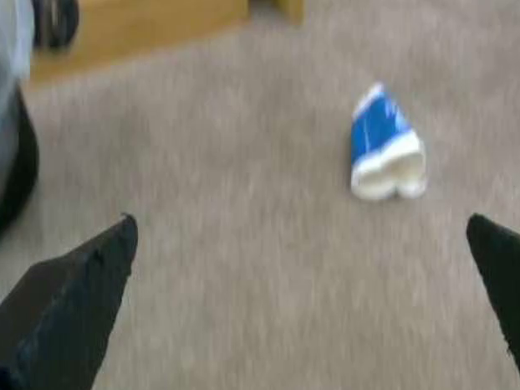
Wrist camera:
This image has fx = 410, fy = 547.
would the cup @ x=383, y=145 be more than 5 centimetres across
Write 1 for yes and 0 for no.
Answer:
1
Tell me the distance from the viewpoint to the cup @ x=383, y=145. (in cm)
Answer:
52.4
